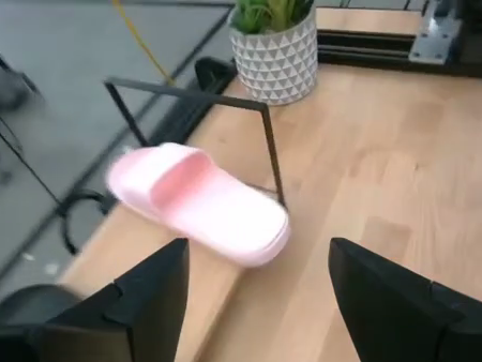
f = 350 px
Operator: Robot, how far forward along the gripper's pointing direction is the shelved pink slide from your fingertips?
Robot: 0.269 m
